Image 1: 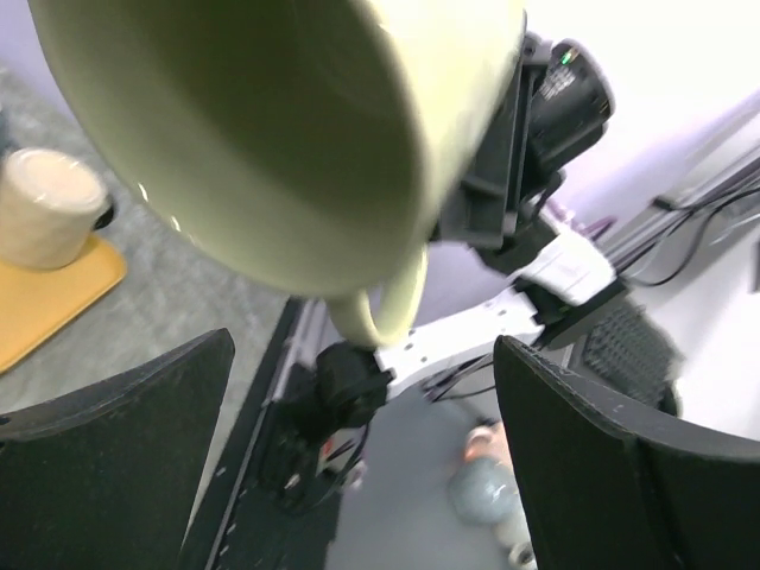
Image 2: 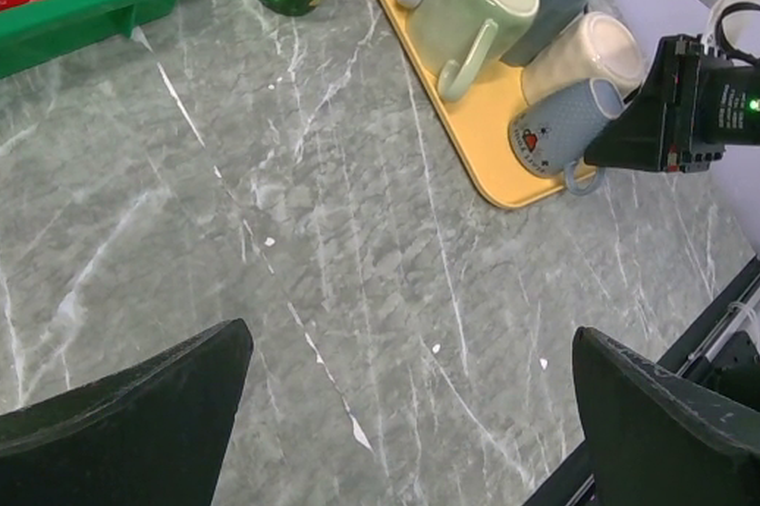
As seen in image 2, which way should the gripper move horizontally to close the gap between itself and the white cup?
Right
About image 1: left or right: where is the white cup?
Left
